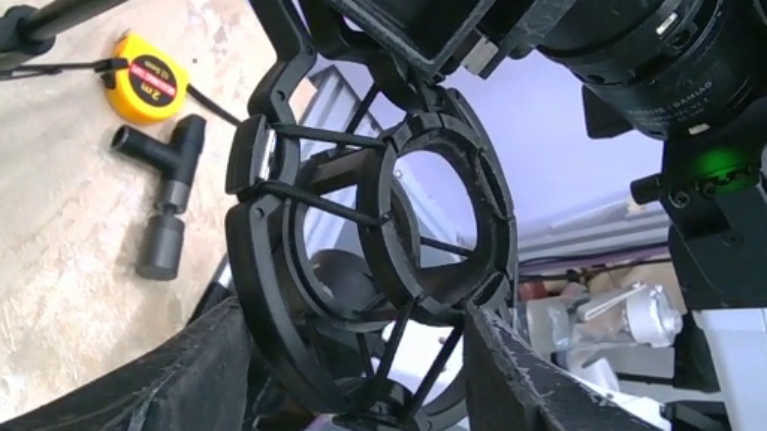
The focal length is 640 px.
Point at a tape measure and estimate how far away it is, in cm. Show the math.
Position in the image: (147, 89)
Endpoints: (120, 116), (165, 54)
Size in the image = √((165 − 120)² + (116 − 54)²) = 77 px
Physical size ≈ 5.9 cm
Distance from the camera = focal length × physical size ÷ size in the image = 640 × 5.9 ÷ 77 = 49.0 cm
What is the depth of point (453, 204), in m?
0.733
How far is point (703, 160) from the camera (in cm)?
22.2
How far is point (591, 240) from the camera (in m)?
0.700
